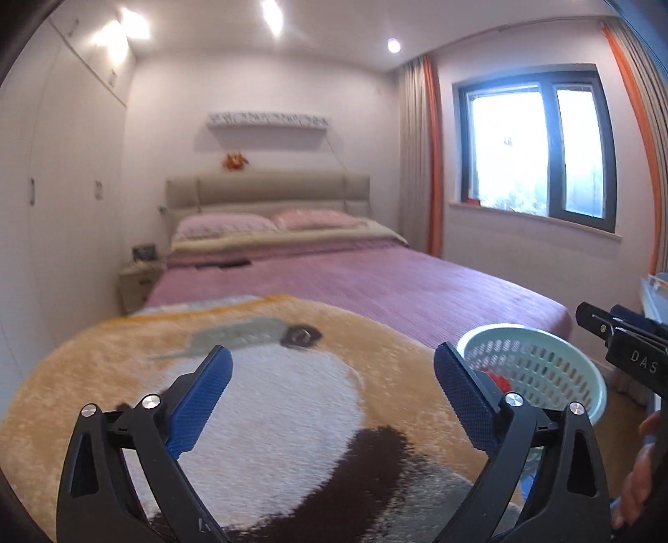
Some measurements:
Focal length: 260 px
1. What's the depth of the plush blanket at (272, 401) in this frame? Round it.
The plush blanket at (272, 401) sits about 22 cm away.
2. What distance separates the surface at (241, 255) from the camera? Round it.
The surface at (241, 255) sits about 148 cm away.
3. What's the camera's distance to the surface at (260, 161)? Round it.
213 cm or so.
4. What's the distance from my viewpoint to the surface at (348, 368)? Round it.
I'd say 27 cm.
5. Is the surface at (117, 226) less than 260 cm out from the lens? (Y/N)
Y
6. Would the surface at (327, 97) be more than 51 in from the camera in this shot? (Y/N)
Y
